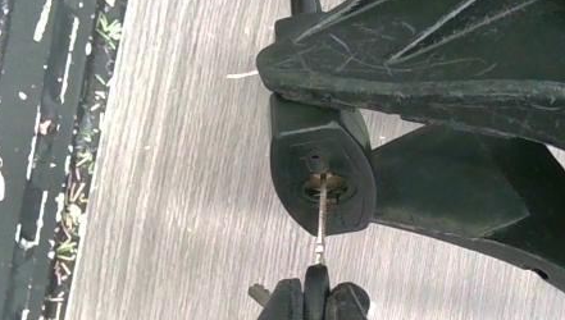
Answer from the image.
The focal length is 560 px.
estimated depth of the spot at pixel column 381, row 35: 14.2 cm
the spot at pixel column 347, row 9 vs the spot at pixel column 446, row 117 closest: the spot at pixel column 446, row 117
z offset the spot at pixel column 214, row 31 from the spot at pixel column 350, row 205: 17.3 cm
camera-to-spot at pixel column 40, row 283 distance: 30.1 cm
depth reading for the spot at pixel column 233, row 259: 33.9 cm
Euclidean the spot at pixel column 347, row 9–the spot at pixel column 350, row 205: 5.7 cm
